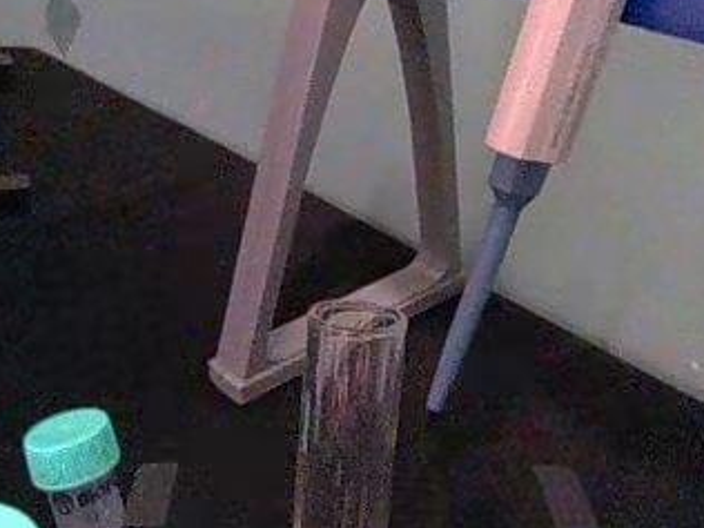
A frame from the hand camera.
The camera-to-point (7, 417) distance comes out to 40.4 centimetres.
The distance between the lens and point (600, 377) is 45.0 centimetres.
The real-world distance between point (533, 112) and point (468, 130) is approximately 23.3 centimetres.
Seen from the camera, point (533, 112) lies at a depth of 26.3 centimetres.
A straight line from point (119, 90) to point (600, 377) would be 51.0 centimetres long.
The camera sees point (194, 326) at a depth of 47.2 centimetres.
